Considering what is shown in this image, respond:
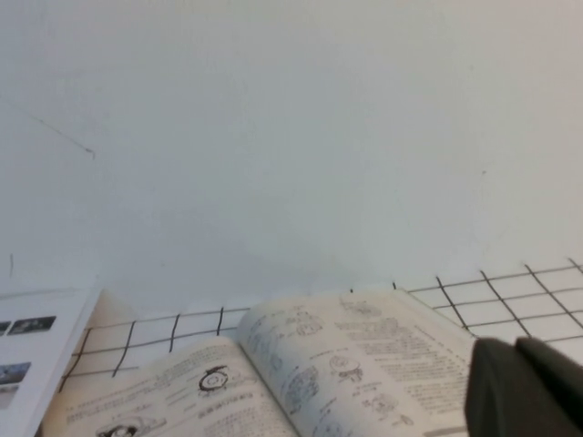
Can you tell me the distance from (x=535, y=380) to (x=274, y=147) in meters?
0.471

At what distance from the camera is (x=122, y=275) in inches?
23.64

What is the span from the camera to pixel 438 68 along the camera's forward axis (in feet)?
1.730

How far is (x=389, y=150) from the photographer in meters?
0.558

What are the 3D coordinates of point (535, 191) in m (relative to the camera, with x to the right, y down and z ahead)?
(0.258, -0.041, 0.586)

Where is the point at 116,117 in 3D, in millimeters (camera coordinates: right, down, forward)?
(-165, -107, 528)

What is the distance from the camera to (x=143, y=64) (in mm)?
509

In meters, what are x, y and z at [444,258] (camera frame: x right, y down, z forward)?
(0.171, 0.030, 0.611)

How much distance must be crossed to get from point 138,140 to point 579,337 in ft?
1.456

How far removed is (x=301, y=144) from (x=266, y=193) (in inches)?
2.46

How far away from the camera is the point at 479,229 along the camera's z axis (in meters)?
0.600

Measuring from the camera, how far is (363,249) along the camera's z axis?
603 mm

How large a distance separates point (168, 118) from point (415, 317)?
30.6cm

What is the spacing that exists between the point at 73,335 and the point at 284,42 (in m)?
0.338

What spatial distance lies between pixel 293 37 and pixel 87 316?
33.6 centimetres

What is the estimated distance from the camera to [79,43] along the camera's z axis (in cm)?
49.8

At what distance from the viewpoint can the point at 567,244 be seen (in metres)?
0.611

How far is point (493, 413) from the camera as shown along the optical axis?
0.096 metres
